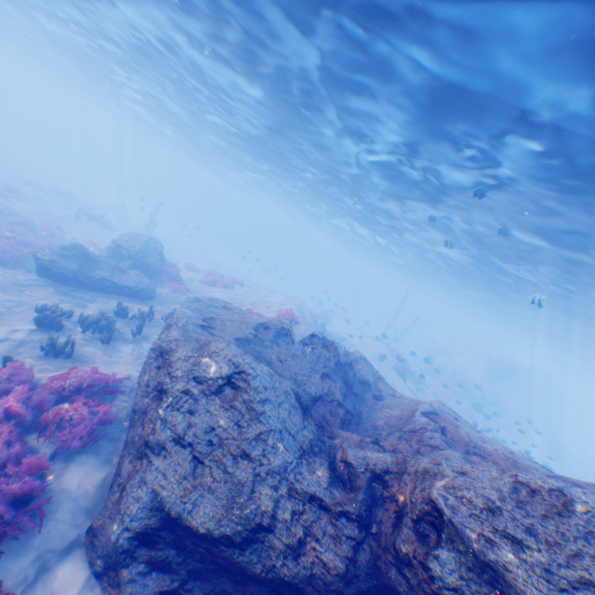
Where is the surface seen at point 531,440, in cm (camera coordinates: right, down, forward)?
(2456, 1499, 3125)

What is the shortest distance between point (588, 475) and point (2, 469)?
53.9 metres

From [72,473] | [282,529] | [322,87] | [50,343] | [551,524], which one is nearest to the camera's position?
[551,524]

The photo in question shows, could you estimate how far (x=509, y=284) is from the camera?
2384cm

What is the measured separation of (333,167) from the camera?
790 inches

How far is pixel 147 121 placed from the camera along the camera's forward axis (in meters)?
39.2

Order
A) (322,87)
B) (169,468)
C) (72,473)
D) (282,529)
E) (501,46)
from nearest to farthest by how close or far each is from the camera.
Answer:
1. (282,529)
2. (169,468)
3. (72,473)
4. (501,46)
5. (322,87)

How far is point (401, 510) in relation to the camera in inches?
187

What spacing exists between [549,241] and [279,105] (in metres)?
15.1

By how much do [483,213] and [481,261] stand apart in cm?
852

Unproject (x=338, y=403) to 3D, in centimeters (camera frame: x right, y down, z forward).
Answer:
(120, 307, 859)

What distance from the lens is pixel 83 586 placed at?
15.7 ft

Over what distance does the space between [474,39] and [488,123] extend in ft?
9.61

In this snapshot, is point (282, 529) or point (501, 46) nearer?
point (282, 529)

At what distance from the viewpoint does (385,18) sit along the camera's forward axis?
7.93m

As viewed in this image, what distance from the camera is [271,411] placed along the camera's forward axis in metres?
5.96

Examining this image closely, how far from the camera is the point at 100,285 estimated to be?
46.9 feet

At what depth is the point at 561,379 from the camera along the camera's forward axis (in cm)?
7456

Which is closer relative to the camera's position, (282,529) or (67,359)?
(282,529)

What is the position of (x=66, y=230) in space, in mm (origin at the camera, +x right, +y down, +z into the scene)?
(-18735, -5466, 24125)

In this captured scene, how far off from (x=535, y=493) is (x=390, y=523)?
84.1 inches

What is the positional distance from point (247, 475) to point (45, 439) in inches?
180

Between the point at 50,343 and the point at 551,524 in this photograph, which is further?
the point at 50,343
